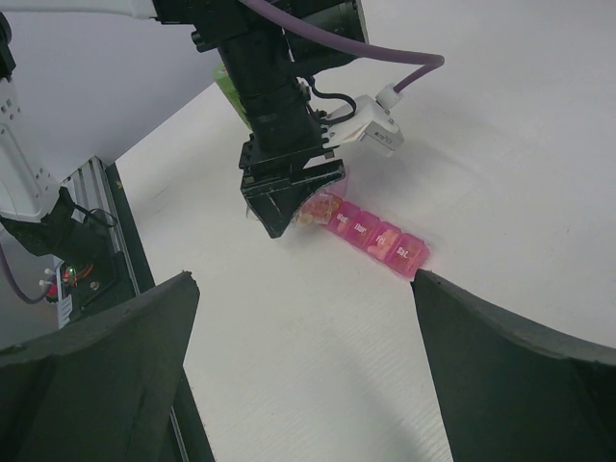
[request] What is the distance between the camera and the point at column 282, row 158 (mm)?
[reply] About 341 millimetres
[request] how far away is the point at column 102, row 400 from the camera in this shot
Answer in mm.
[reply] About 80 millimetres
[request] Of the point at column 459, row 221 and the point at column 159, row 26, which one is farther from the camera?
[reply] The point at column 159, row 26
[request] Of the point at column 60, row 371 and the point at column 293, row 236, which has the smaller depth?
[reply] The point at column 60, row 371
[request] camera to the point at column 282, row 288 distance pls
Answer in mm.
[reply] About 432 millimetres
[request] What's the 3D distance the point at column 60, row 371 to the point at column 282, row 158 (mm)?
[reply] About 291 millimetres
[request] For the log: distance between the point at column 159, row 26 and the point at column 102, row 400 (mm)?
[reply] About 843 millimetres
